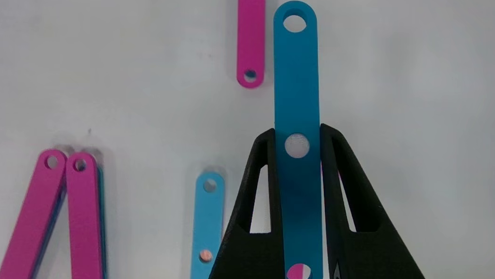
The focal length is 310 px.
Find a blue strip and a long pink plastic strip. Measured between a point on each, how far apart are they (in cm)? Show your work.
Blue strip: at (301, 247), depth ≈ 13.0 cm
Long pink plastic strip: at (251, 56), depth ≈ 21.9 cm
Difference across the image ≈ 11.1 cm
Depth difference = 21.9 - 13.0 = 8.9 cm
Distance = √(difference across the image² + depth difference²) = √(11.1² + 8.9²) = 14.2 cm
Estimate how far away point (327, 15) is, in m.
0.24
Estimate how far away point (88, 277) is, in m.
0.21
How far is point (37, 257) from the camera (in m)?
0.22
